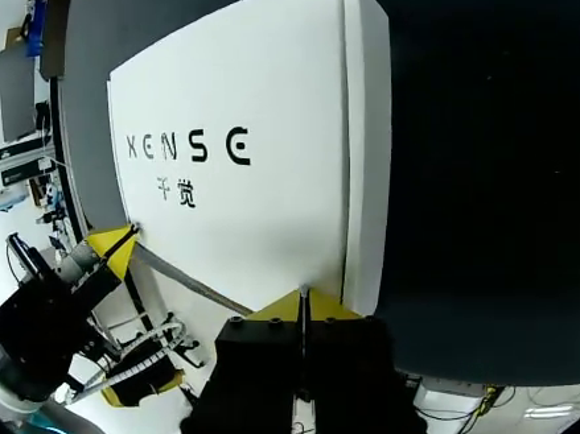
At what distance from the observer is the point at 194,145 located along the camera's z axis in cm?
12.0

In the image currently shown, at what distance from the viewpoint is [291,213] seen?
100 millimetres

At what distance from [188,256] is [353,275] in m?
0.104

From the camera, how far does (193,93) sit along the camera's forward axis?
0.109 metres

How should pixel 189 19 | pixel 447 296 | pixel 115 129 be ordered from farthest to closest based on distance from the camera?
pixel 115 129, pixel 189 19, pixel 447 296

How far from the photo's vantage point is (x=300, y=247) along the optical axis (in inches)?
4.09

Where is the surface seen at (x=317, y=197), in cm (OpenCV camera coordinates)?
(0.9, -0.7, 9.2)

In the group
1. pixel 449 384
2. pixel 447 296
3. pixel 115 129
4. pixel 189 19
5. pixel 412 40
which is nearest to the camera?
pixel 412 40

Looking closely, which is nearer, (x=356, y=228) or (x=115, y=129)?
(x=356, y=228)

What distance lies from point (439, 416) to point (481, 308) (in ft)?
3.046

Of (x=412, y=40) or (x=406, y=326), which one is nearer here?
(x=412, y=40)

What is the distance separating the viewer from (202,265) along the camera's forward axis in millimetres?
152

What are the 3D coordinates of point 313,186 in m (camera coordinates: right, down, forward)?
(0.008, -0.010, 0.091)

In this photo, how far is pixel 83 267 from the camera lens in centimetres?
18.0

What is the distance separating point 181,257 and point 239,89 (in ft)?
0.373

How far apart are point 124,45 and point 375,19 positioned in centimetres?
27.6

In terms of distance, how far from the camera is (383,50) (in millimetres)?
78

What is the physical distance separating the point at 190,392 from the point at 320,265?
17.085 feet

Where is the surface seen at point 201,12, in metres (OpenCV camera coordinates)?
(-0.062, -0.133, 0.141)

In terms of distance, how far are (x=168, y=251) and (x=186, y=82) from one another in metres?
0.112

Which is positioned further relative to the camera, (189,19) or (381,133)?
(189,19)

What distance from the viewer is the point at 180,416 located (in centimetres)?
374.8

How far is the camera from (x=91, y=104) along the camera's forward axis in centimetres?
31.8
